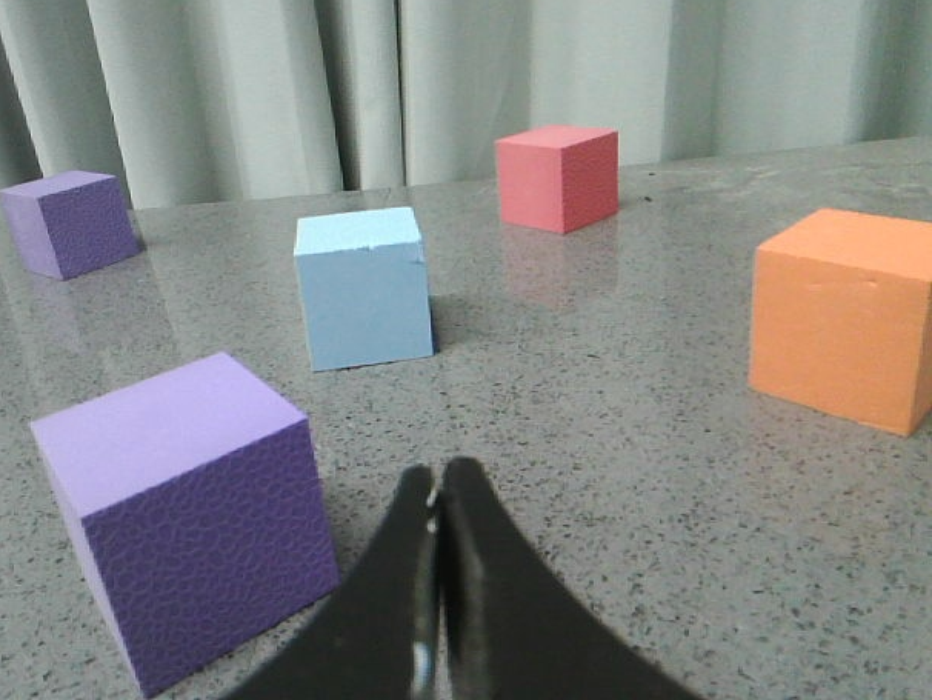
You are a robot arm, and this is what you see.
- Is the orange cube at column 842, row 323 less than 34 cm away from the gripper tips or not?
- yes
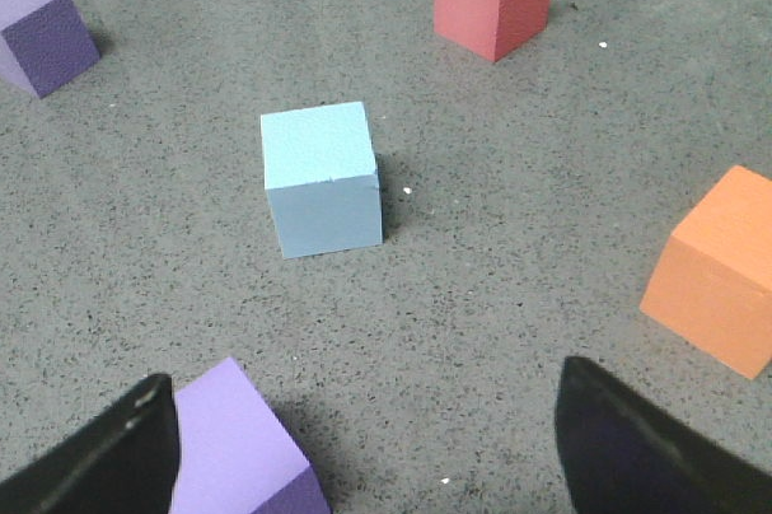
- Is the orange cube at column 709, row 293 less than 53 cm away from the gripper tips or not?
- yes
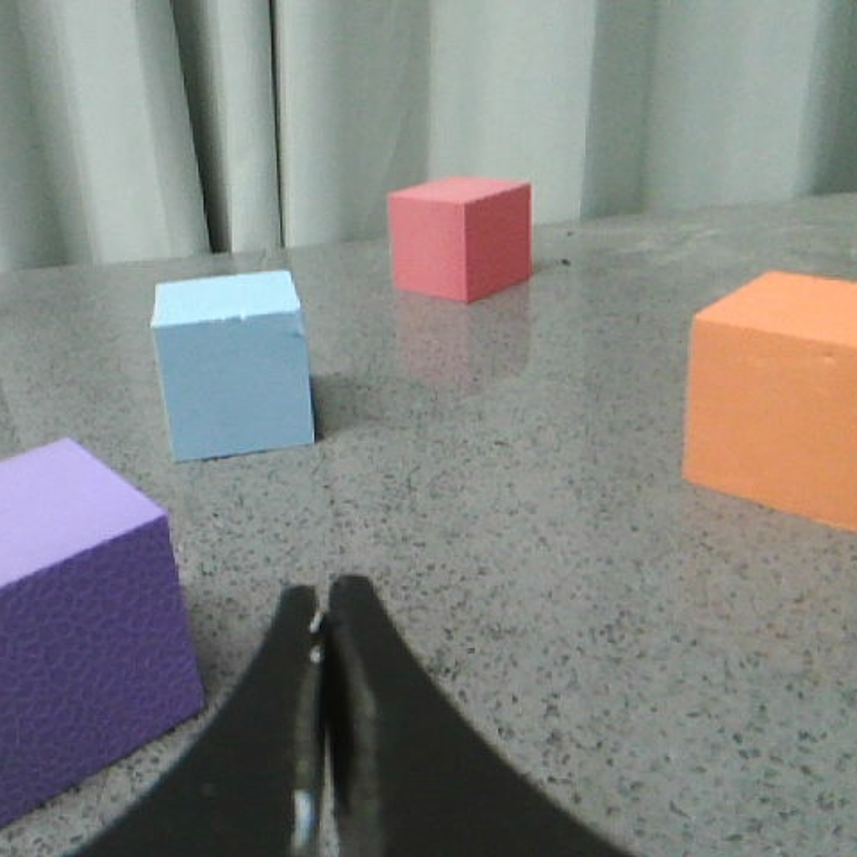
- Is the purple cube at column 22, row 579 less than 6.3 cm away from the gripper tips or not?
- no
